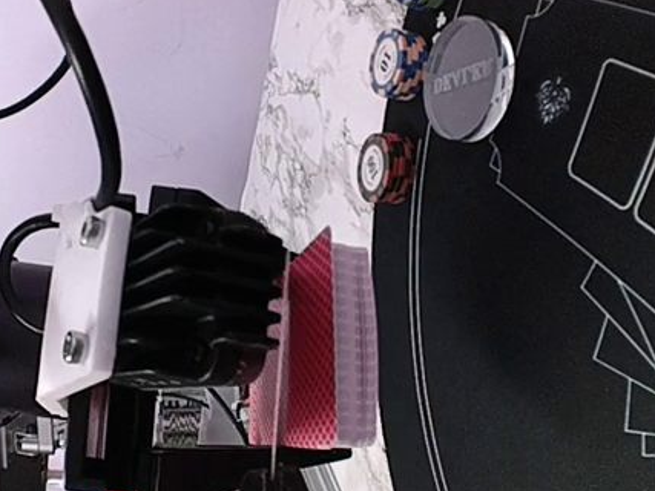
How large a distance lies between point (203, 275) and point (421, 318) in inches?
7.85

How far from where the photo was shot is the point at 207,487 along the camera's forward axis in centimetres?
15.4

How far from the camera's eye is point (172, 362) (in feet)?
0.317

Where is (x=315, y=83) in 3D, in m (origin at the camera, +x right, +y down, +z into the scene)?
(-0.009, -0.139, 0.443)

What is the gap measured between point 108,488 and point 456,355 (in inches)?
6.56

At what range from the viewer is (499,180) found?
225 mm

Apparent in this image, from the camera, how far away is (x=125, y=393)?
15.9 centimetres

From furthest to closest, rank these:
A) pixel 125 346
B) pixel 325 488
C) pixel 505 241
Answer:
1. pixel 325 488
2. pixel 505 241
3. pixel 125 346

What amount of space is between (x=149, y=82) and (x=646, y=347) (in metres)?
0.609

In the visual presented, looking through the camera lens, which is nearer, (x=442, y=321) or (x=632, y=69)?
(x=632, y=69)

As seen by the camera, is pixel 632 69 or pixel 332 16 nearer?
pixel 632 69

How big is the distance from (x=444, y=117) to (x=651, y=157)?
0.115m

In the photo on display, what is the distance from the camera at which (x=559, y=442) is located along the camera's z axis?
18.0 centimetres

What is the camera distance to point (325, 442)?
0.141 metres

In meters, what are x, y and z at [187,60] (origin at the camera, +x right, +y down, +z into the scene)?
(-0.169, -0.228, 0.608)

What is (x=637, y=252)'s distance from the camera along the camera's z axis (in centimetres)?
15.6

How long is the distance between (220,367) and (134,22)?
590 millimetres

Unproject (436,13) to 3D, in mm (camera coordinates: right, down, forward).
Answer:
(62, -126, 268)

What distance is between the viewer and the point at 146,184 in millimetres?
680

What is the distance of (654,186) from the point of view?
0.150m

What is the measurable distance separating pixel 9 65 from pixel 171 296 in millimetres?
616

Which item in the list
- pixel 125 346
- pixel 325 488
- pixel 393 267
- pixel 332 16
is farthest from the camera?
pixel 332 16
